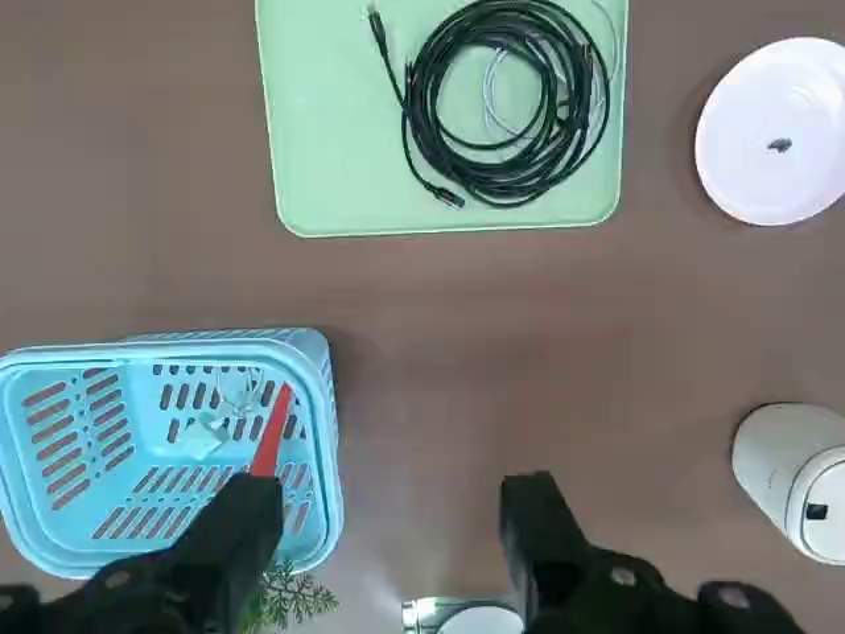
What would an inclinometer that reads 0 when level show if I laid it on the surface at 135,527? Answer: 80 deg
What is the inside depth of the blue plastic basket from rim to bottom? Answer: 17.5 centimetres
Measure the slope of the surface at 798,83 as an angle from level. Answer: 6 deg
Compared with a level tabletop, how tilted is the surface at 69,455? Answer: 83 deg
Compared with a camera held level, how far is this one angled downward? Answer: 76 deg
